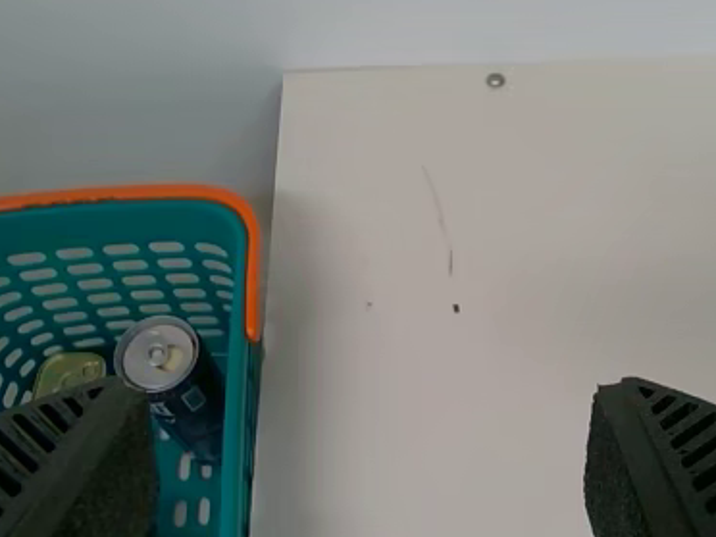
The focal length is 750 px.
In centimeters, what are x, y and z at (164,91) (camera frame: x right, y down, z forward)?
(-15.9, -14.6, 65.2)

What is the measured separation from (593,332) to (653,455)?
1.320 feet

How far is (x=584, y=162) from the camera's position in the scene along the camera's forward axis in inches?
21.73

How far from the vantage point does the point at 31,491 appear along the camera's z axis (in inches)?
3.59

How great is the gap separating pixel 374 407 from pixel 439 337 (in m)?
0.064

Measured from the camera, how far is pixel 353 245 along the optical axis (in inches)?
21.10

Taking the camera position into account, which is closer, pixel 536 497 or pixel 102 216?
pixel 536 497

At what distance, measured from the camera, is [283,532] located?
435mm

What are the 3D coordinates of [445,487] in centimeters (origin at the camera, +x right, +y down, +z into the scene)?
(5.2, 13.1, 43.7)

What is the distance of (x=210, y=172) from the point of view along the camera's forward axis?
0.730 m

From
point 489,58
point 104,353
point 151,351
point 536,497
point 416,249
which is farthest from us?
point 104,353

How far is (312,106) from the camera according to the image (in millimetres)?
608

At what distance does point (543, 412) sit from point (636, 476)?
37.8 centimetres

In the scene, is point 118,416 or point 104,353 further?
point 104,353

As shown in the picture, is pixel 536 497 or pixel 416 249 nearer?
pixel 536 497

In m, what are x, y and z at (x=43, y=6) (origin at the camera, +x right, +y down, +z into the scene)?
(-0.231, -0.192, 0.590)

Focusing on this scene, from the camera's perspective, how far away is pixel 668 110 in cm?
56.9

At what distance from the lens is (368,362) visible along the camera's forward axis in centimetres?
48.6

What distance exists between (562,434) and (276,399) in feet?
0.596

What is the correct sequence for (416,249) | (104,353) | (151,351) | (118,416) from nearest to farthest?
(118,416) → (151,351) → (416,249) → (104,353)

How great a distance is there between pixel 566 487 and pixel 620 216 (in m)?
0.203

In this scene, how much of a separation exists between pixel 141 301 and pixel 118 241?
0.230 ft

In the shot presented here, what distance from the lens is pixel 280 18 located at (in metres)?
0.588
